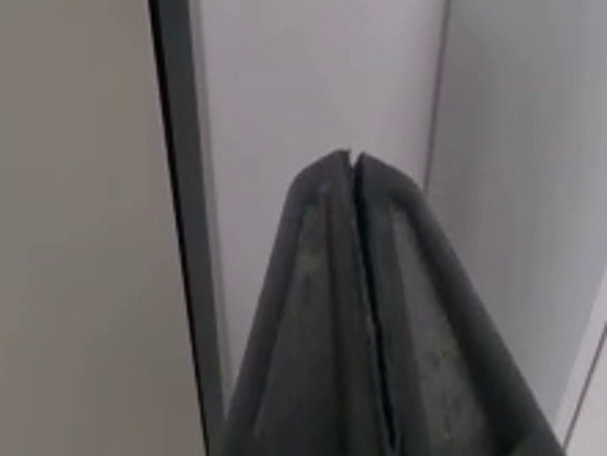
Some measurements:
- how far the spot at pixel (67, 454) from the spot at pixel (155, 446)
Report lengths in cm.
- ~4.2 cm
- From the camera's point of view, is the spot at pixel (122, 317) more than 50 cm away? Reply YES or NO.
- NO
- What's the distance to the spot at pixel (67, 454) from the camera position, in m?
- ~0.429 m
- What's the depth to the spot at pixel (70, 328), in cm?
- ~36.8 cm
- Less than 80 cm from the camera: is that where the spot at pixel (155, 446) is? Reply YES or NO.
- YES
